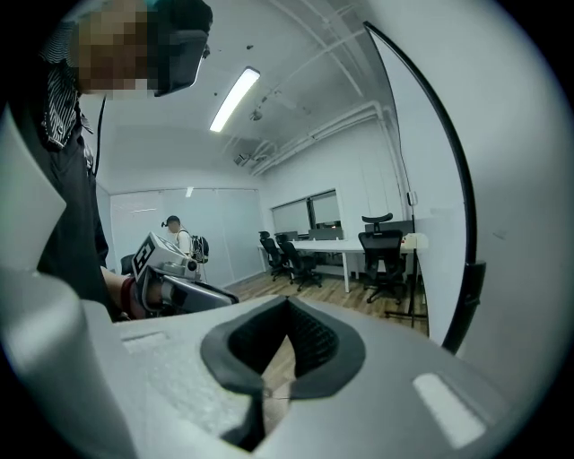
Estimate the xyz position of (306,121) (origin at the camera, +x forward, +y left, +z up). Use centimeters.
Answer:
(247.3, -39.9, 240.5)

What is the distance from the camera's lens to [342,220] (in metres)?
2.44

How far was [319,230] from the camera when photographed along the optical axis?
9.142 feet

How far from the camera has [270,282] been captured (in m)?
2.85

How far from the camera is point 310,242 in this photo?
2786mm

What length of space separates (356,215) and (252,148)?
10.305 ft

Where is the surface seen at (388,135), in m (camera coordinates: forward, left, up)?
(1.532, -1.543, 1.465)

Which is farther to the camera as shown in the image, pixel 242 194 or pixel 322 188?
pixel 242 194

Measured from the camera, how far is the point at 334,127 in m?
1.93

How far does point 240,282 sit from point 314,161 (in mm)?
3216

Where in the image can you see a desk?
(335,245)

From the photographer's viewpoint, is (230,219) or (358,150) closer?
(358,150)

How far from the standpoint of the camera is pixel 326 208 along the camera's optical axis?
277.2 cm

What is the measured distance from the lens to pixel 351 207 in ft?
7.46

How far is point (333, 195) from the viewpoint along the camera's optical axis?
2.58 meters

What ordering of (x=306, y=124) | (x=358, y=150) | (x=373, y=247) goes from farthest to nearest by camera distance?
(x=306, y=124) > (x=358, y=150) > (x=373, y=247)

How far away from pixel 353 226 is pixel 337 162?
3.971ft

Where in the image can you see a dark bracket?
(471, 282)

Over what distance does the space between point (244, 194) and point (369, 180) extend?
9.407 ft
